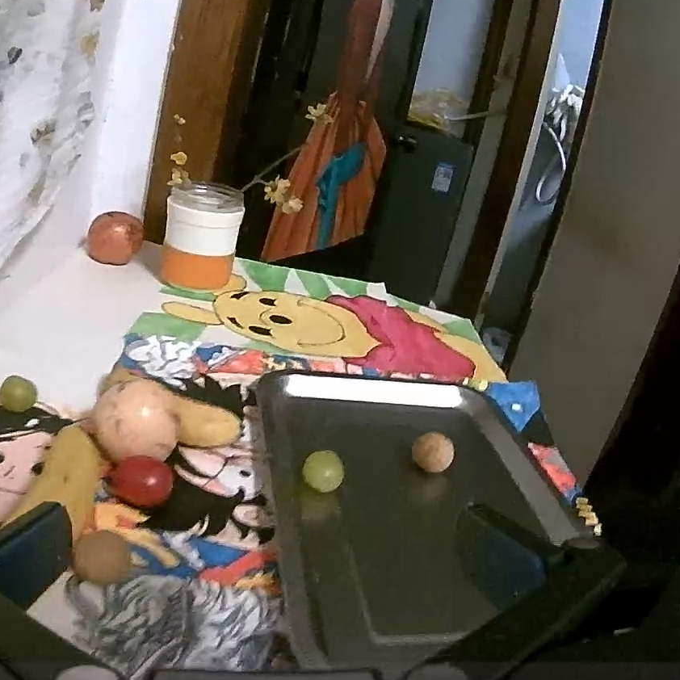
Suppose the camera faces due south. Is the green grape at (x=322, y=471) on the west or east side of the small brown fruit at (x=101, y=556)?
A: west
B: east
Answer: A
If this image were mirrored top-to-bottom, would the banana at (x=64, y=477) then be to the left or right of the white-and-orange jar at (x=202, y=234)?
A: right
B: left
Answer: B
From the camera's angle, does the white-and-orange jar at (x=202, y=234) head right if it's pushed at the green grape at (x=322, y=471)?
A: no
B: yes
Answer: B
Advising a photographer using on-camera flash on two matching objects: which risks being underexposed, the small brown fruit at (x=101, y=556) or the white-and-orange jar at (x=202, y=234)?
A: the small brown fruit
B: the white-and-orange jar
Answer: B
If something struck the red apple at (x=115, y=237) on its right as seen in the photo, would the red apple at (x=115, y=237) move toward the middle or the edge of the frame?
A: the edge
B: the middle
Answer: A
